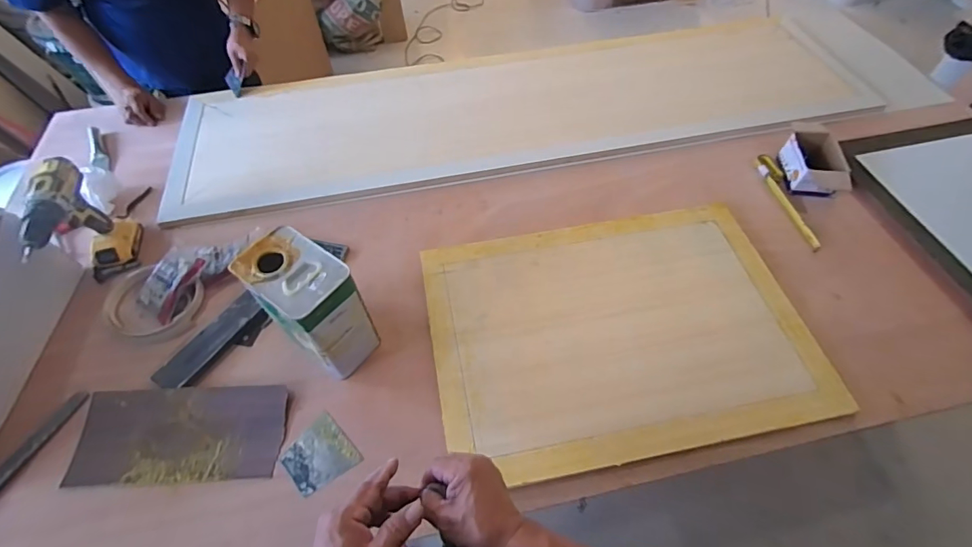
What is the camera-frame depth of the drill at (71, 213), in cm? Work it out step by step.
Opposite edges: (44, 159), (134, 267)
True size parallel to the image plane: about 26.7 cm
Size in the image = sqrt((134 - 44)^2 + (267 - 159)^2) = 141 px
Focal length: about 440 px
Distance from the camera = focal length * true size / size in the image = 440 * 26.7 / 141 = 83.3 cm
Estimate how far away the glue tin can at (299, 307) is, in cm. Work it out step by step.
Opposite edges: (254, 240), (372, 353)
True size parallel to the image plane: about 27.3 cm
Size in the image = sqrt((372 - 254)^2 + (353 - 240)^2) = 163 px
Distance from the camera = focal length * true size / size in the image = 440 * 27.3 / 163 = 73.7 cm
